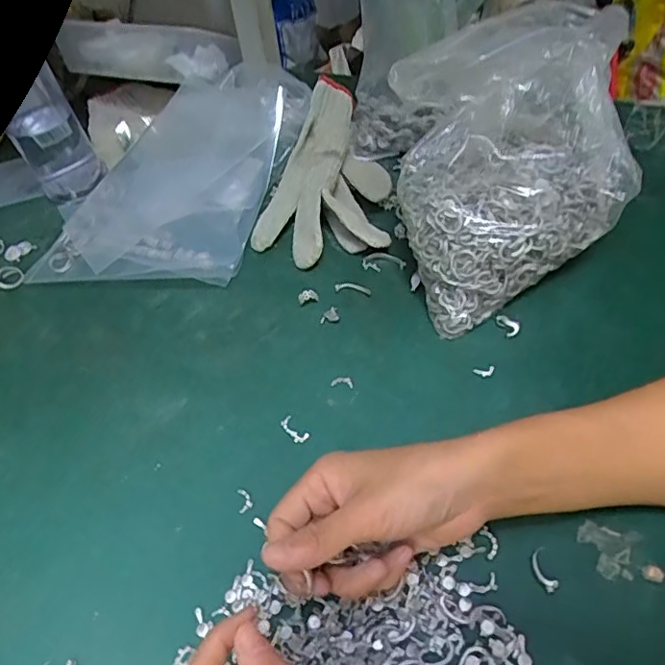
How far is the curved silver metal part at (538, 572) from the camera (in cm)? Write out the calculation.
Opposite edges: (532, 553), (554, 592)
Physical span: about 2.5 cm
Apparent span = sqrt((554 - 532)^2 + (592 - 553)^2) = 45 px
Focal length: about 560 px
Depth = focal length * physical span / apparent span = 560 * 2.5 / 45 = 31.1 cm
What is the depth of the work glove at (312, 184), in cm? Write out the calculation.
Opposite edges: (319, 76), (319, 258)
Physical span: about 16.4 cm
Apparent span = 258 - 76 = 182 px
Depth = focal length * physical span / apparent span = 560 * 16.4 / 182 = 50.5 cm
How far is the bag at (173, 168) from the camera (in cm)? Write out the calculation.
Opposite edges: (26, 281), (309, 89)
Physical span: about 33.1 cm
Apparent span = sqrt((309 - 26)^2 + (281 - 89)^2) = 342 px
Depth = focal length * physical span / apparent span = 560 * 33.1 / 342 = 54.2 cm
